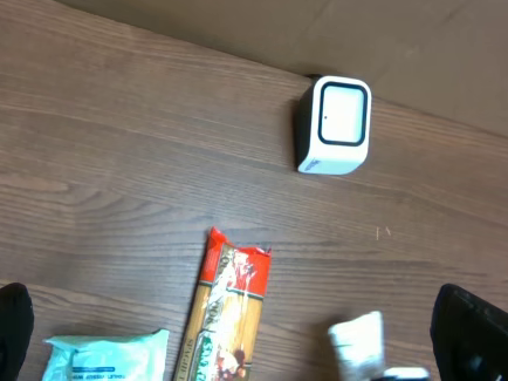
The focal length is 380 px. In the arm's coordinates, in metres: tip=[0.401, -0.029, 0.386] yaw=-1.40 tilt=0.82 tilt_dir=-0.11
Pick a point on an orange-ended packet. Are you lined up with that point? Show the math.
Orange-ended packet: at (215, 356)
Where the gripper would land, going straight down: (134, 298)
Gap right in the image ≈ 0.093 m
Gap up in the image ≈ -0.063 m
Image right, in the arm's axes = (cos(yaw), sin(yaw)) = (cos(-1.40), sin(-1.40)) = (0.170, -0.985)
Image up, in the arm's axes = (-sin(yaw), cos(yaw)) = (0.985, 0.170)
Move = gap right · image right + gap up · image up = 0.093 · (0.170, -0.985) + (-0.063) · (0.985, 0.170) = (-0.046, -0.102) m
New position = tip + move = (0.401, -0.029) + (-0.046, -0.102) = (0.355, -0.131) m
Distance to move = √((-0.046)² + (-0.102)²) = 0.112 m
Lined up (within 0.02 m)? 0.112 ≥ 0.02, so no
